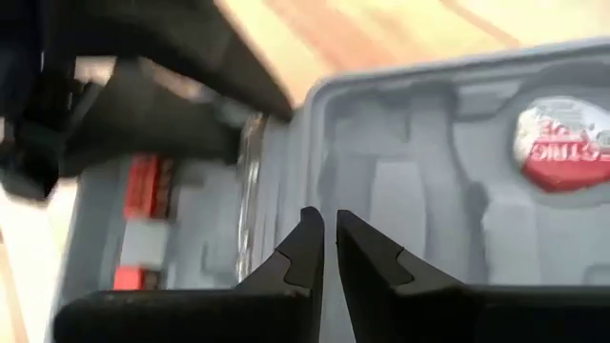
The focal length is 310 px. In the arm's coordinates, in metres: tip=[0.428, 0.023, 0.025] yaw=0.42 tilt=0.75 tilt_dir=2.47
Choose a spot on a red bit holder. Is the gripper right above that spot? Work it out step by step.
Red bit holder: at (149, 186)
Where the gripper would land: (353, 232)
Offset right in the image: about -0.107 m
Offset up in the image: about 0.027 m
Image right, in the arm's axes = (cos(yaw), sin(yaw)) = (cos(0.42), sin(0.42)) = (0.913, 0.408)
Image up, in the arm's axes = (-sin(yaw), cos(yaw)) = (-0.408, 0.913)
Move = offset right * image right + offset up * image up = -0.107 * (0.913, 0.408) + 0.027 * (-0.408, 0.913) = (-0.109, -0.019) m
Target = tip + move = (0.428, 0.023) + (-0.109, -0.019) = (0.319, 0.004) m
Length of the move = sqrt((-0.109)^2 + (-0.019)^2) = 0.111 m
Lined up (within 0.02 m)? 0.111 >= 0.02, so no
